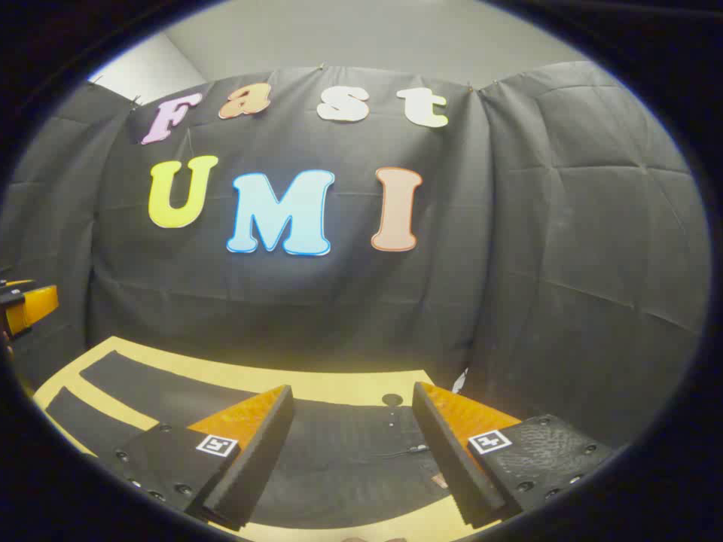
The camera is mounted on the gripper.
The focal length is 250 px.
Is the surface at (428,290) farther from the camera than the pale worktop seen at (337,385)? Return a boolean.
True
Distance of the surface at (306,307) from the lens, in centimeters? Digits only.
74.9
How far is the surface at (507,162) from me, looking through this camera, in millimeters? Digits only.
627
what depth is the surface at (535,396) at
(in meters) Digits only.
0.454
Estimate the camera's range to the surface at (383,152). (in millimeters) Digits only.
694
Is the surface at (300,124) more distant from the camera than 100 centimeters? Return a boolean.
False
